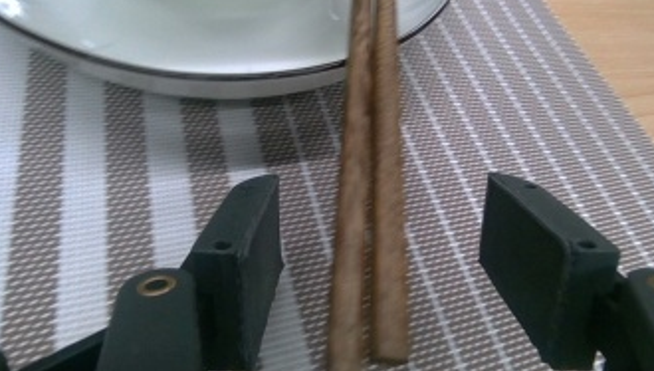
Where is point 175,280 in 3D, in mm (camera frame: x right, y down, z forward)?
(-23, 14, 65)

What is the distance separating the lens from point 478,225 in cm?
13.5

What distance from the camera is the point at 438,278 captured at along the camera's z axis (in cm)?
12.3

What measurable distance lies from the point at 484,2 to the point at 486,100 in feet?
0.211

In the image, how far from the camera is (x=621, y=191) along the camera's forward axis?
151 mm

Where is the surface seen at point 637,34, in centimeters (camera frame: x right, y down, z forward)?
(15.3, -7.4, 20.6)

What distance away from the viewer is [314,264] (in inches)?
4.73

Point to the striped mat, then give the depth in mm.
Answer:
(96,191), 122 mm

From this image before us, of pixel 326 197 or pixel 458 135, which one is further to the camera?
pixel 458 135

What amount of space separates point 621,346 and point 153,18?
0.160m

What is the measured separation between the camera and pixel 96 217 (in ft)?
0.388

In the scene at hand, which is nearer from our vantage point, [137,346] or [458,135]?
[137,346]

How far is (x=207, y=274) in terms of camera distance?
6.8 centimetres

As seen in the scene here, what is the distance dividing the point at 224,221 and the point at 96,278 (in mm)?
55

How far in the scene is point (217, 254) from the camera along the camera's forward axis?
6.7 centimetres

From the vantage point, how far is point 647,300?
2.34 inches

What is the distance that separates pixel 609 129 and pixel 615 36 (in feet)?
0.221

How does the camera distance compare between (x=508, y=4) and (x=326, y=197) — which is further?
(x=508, y=4)

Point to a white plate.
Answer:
[66, 34]
